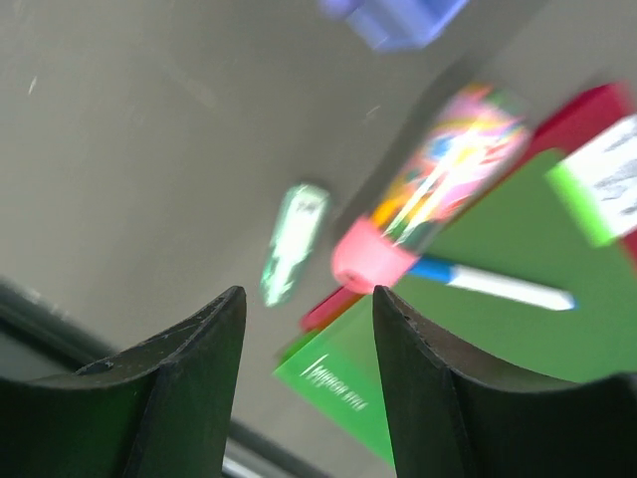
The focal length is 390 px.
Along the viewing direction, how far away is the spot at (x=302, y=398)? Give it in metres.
~0.310 metres
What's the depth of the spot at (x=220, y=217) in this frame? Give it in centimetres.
~24.9 centimetres
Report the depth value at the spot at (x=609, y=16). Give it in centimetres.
~21.6 centimetres
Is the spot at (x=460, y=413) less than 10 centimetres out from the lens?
yes
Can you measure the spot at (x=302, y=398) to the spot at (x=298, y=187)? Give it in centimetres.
~17.2 centimetres
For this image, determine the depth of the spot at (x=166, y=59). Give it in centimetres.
~21.3 centimetres
